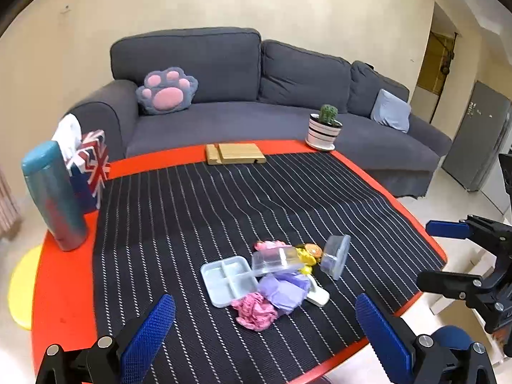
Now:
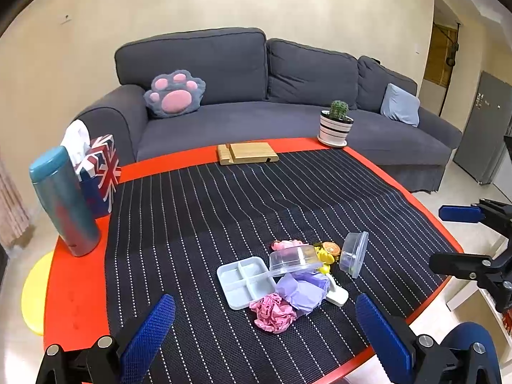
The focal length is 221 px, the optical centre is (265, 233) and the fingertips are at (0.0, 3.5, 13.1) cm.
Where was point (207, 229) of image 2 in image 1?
[192, 228]
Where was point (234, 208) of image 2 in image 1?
[220, 208]
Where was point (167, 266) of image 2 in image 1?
[153, 263]
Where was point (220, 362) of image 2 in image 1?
[203, 358]
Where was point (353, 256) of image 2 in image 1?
[334, 259]
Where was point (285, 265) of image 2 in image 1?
[267, 265]
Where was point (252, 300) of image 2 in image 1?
[235, 298]
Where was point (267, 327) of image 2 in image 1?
[248, 324]
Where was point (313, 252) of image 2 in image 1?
[294, 253]
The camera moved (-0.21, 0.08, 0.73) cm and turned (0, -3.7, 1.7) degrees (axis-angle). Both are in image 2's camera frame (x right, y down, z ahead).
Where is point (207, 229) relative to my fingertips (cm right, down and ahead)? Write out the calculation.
Match in image 1: (192, 228)
Lens distortion: small
With the camera's turn undone = (192, 228) rotated by (0, 3.7, -1.7) degrees = (207, 230)
Shift in y = 230 - 229 = 1 px, too small to triangulate
Estimated depth ≈ 29.9 cm
Right of the camera ≈ -8.1 cm
Down from the camera ≈ -0.6 cm
From the fingertips = (right, down, depth) - fingertips = (-8.1, -0.6, 29.9) - (0.0, 3.5, 13.1) = (-8.1, -4.1, 16.8) cm
Between the fingers? no
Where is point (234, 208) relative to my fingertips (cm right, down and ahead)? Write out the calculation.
Match in image 1: (220, 208)
Lens distortion: small
With the camera's turn undone = (220, 208) rotated by (0, 3.7, -1.7) degrees = (234, 209)
Shift in y = 209 - 208 = 1 px, too small to triangulate
Estimated depth ≈ 34.8 cm
Right of the camera ≈ -4.9 cm
Down from the camera ≈ -4.1 cm
From the fingertips = (right, down, depth) - fingertips = (-4.9, -4.1, 34.8) - (0.0, 3.5, 13.1) = (-4.9, -7.6, 21.7) cm
Between the fingers? no
